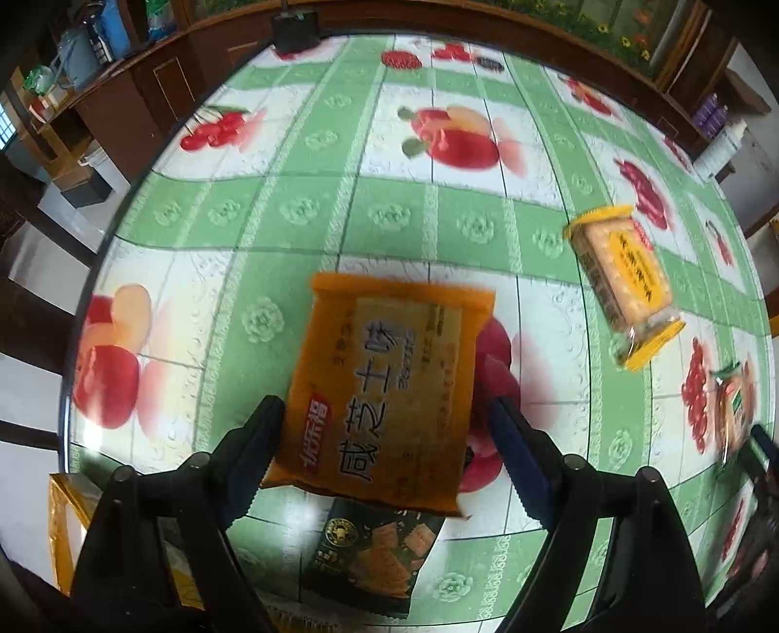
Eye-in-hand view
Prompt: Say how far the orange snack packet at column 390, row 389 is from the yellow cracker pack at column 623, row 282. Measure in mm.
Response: 144 millimetres.

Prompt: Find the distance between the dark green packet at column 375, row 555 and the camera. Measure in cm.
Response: 9.7 centimetres.

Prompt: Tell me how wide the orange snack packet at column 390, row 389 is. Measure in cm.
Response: 6.7 centimetres.

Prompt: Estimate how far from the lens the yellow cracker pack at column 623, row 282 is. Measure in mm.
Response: 130 millimetres.

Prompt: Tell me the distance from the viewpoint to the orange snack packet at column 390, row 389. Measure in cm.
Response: 10.5 centimetres.

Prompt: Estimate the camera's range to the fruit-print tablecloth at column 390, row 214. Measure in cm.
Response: 15.6 centimetres.

